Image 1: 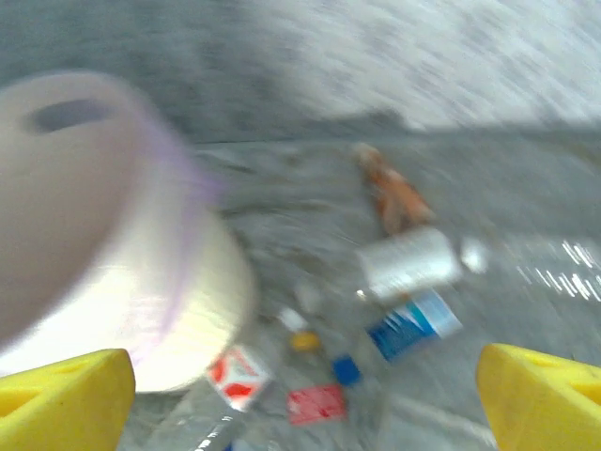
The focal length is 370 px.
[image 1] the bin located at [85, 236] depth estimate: 422 millimeters
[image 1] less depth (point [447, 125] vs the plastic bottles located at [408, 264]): The plastic bottles located at [408, 264]
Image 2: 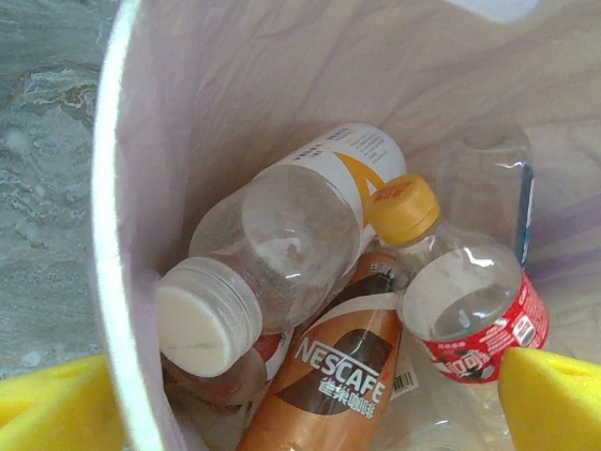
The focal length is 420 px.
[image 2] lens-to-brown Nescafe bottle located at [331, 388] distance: 195 millimeters
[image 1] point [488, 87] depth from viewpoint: 498 millimeters
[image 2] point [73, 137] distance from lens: 357 millimeters
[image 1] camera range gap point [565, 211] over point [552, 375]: 401 millimeters
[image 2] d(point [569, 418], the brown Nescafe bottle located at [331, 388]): 137 millimeters
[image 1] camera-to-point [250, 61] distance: 514 millimeters
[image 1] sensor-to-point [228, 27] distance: 471 millimeters
